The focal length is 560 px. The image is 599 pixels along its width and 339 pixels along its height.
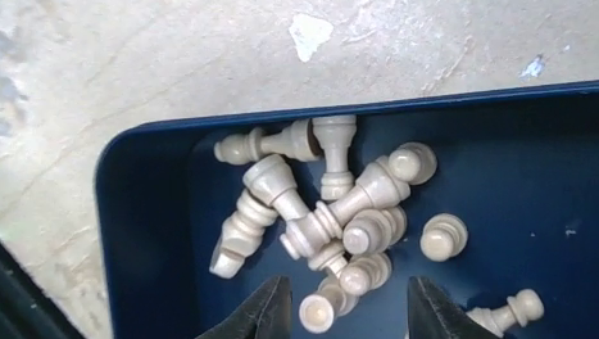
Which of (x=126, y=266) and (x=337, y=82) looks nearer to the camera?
(x=126, y=266)

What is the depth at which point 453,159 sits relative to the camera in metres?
0.201

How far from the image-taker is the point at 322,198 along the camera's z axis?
0.684 feet

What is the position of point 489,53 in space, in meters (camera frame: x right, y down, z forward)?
(0.068, -0.041, 0.198)

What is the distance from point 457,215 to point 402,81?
0.177 ft

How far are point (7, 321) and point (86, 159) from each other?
0.090 m

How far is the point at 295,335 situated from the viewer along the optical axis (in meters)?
0.229

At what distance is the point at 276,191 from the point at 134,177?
0.050m

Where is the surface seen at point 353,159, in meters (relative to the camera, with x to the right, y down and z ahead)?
(0.021, -0.003, 0.216)

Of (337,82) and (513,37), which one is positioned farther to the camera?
(337,82)

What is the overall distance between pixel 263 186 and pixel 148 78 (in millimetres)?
79

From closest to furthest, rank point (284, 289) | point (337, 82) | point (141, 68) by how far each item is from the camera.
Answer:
point (284, 289) → point (337, 82) → point (141, 68)

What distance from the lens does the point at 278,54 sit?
0.228m

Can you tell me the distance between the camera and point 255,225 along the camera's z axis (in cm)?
21.9

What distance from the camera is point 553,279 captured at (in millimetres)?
189

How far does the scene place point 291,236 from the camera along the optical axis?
19.3 centimetres

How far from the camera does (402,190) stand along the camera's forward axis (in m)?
0.193

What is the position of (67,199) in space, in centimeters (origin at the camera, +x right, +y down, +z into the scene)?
(-10.8, 1.5, 27.2)

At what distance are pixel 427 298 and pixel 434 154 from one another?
9.2cm

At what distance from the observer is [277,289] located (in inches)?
5.09

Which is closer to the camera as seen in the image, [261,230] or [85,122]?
[261,230]

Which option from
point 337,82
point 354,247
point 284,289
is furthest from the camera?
point 337,82
